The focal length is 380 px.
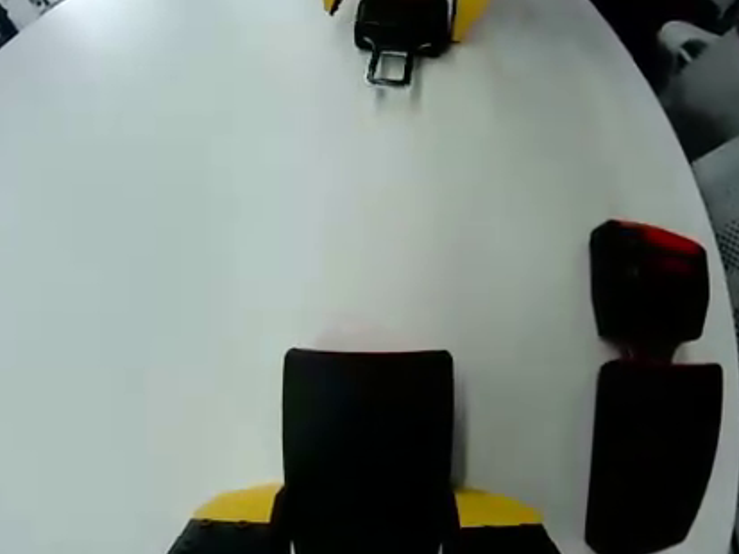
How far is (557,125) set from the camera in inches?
6.85

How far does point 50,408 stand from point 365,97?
0.781ft

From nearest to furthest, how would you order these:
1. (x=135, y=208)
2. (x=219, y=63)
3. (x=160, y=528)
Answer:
(x=160, y=528)
(x=135, y=208)
(x=219, y=63)

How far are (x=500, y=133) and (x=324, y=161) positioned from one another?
3.46 inches

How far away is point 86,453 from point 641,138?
0.348 metres

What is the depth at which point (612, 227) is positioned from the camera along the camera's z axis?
0.125 m

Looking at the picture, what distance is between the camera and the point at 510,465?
0.414 feet

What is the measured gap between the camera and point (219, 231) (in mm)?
163

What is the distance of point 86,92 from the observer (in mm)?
215

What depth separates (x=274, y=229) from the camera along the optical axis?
0.529 feet

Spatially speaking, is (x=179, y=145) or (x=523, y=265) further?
(x=179, y=145)

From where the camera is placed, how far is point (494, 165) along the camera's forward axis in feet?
0.546

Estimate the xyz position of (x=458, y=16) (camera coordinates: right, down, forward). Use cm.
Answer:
(5.0, -14.5, 17.0)

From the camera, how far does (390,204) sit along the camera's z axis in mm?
162

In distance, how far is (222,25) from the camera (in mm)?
219

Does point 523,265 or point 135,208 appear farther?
point 135,208

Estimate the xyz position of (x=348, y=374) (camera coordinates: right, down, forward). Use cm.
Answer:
(-0.6, 2.6, 10.0)

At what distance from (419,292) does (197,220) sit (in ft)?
0.353

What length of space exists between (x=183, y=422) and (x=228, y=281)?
6.4cm

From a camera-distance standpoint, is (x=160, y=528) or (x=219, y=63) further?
(x=219, y=63)

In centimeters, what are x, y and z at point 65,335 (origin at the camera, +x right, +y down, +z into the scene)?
(-16.2, 2.8, 15.2)

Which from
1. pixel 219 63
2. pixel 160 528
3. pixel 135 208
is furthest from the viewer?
pixel 219 63

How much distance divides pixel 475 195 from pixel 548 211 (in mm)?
35
